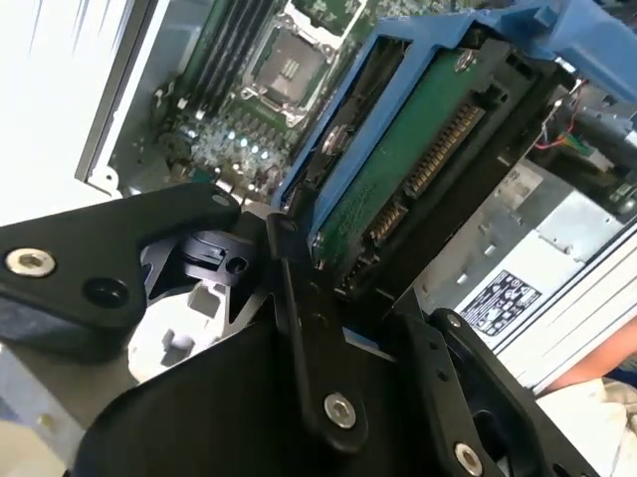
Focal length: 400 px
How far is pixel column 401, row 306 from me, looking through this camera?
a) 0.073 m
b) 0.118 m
b)
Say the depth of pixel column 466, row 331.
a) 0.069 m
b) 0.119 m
b)
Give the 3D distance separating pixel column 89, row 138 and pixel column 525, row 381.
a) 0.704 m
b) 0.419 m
a)
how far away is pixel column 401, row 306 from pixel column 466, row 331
0.021 m
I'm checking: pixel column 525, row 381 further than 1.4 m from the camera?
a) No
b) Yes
a)
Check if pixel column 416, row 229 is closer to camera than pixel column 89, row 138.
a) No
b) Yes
b)
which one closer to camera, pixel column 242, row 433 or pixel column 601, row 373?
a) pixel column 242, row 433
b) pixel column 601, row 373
a)
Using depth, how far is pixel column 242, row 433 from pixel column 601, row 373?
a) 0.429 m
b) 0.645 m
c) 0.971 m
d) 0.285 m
c)
